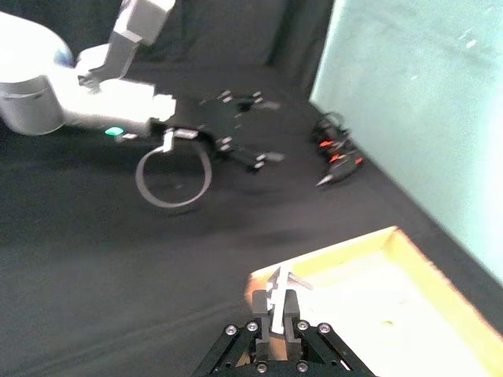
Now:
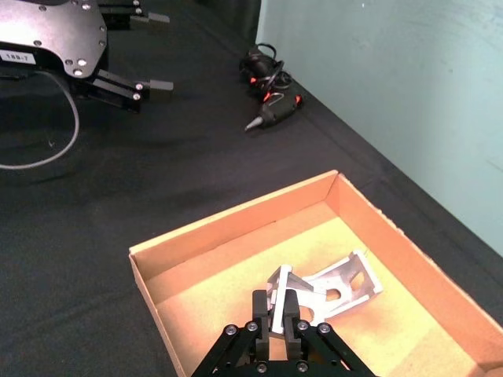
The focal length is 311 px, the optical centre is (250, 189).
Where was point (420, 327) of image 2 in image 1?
[462, 362]
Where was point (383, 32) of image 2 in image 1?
[431, 102]
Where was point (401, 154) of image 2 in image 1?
[443, 210]
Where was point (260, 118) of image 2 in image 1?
[329, 177]
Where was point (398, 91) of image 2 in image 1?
[443, 154]
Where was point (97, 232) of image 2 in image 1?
[215, 256]
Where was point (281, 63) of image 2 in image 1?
[348, 131]
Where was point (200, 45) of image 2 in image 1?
hidden
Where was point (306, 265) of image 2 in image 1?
[368, 300]
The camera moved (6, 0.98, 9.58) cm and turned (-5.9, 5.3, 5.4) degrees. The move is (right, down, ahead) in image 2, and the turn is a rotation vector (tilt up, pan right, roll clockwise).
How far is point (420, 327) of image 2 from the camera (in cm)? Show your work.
Same point in image 1: (462, 362)
Lens distortion: small
With the camera's turn undone = (462, 362) rotated by (5.9, -5.3, -5.4) degrees = (426, 297)
Disparity in y = 297 − 327 = -30 px
Pixels from centre = 297 − 189 = 108 px
Depth = (focal length × move down − pixels from centre × move ahead) / disparity = (311 × 0.98 − 108 × 9.58) / (-30) = (304.78 − 1034.64) / (-30) = -729.86 / (-30) = 24.3 cm
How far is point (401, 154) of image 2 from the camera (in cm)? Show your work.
Same point in image 1: (443, 210)
Lens distortion: small
With the camera's turn undone = (443, 210) rotated by (5.9, -5.3, -5.4) degrees = (405, 162)
Disparity in y = 162 − 154 = 8 px, too small to triangulate
Depth ≈ 68.3 cm
